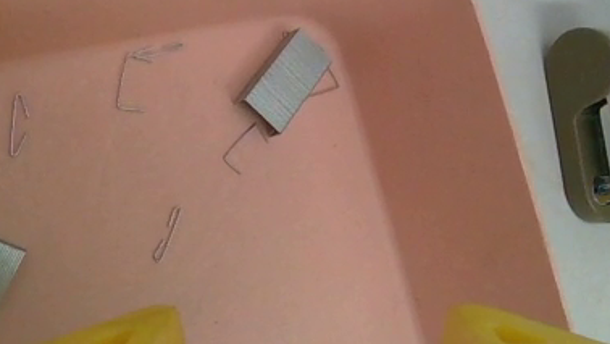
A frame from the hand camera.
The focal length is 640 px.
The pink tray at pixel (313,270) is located 0.063 metres from the end effector's fingertips.
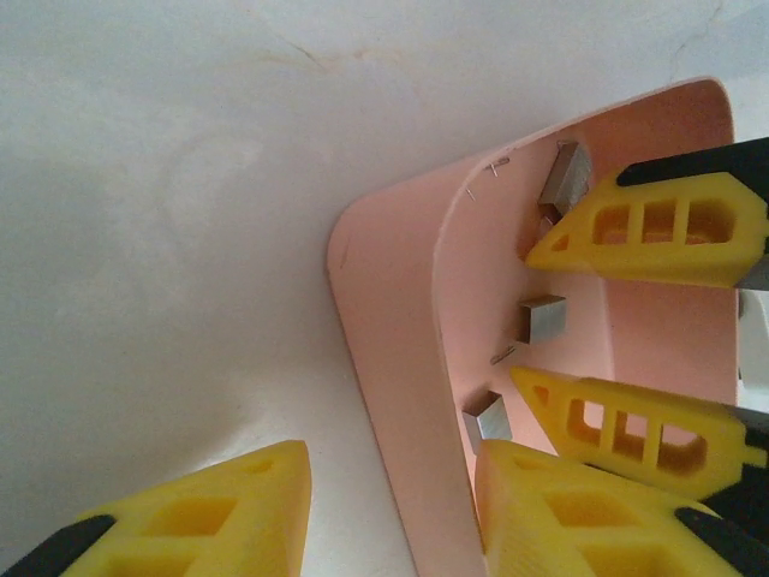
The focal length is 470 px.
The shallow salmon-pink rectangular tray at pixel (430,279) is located 0.043 metres from the end effector's fingertips.
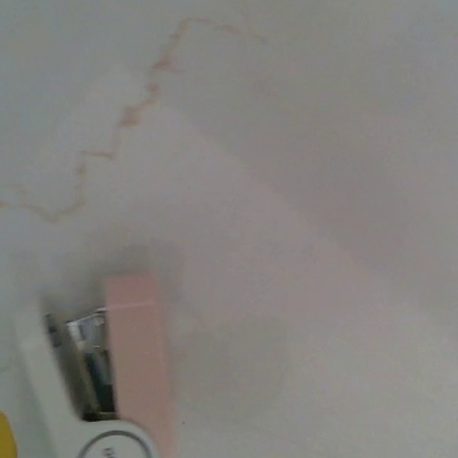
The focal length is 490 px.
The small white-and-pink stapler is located 0.070 metres from the end effector's fingertips.
